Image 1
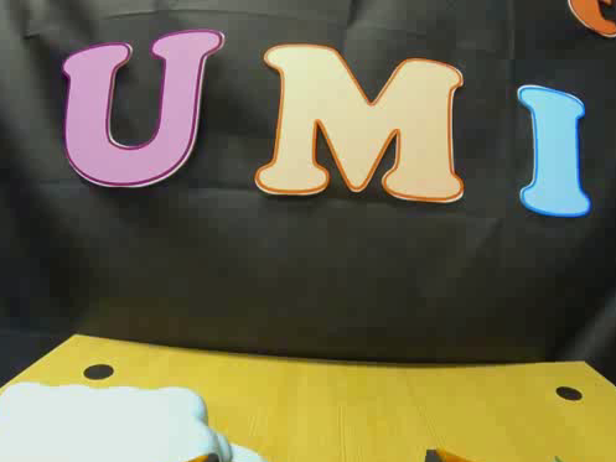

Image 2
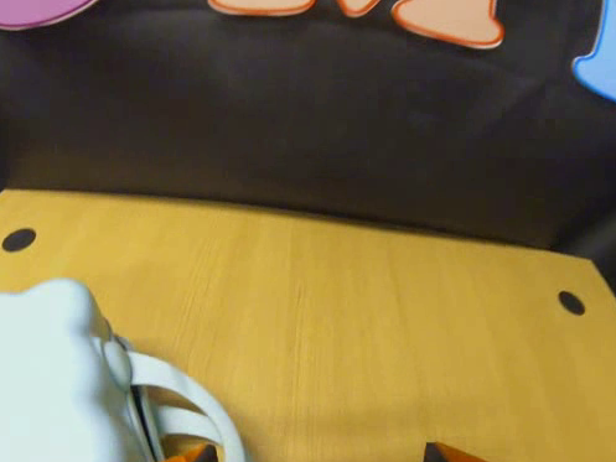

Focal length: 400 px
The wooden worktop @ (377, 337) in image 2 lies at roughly 417 millimetres from the camera.
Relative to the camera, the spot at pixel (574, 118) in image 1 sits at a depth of 627 millimetres.
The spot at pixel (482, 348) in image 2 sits 425 millimetres from the camera.
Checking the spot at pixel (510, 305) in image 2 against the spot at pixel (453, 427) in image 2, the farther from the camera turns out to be the spot at pixel (510, 305) in image 2.
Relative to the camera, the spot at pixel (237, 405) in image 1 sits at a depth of 533 millimetres.
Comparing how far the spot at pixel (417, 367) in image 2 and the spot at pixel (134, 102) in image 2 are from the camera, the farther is the spot at pixel (134, 102) in image 2.
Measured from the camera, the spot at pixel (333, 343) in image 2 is 400 millimetres away.
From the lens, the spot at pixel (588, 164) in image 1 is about 638 millimetres away.
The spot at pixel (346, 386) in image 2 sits 354 millimetres from the camera.
